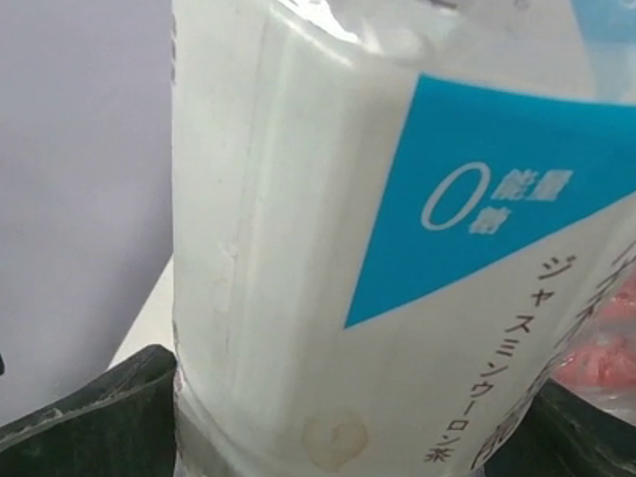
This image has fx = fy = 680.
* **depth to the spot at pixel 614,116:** 58 mm
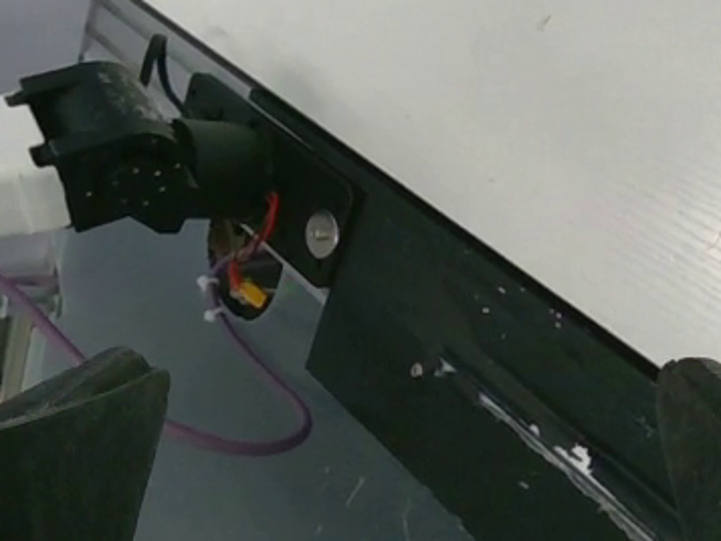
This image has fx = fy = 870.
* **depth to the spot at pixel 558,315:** 411 mm
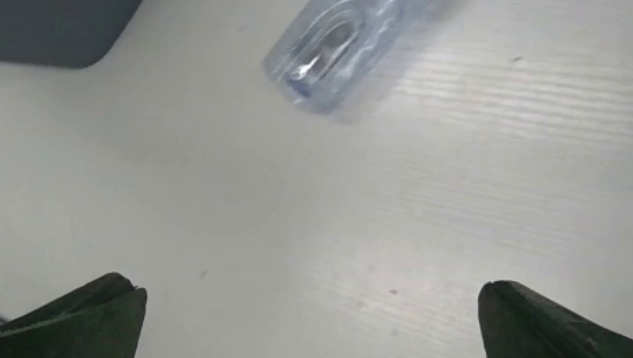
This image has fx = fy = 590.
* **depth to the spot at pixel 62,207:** 534 mm
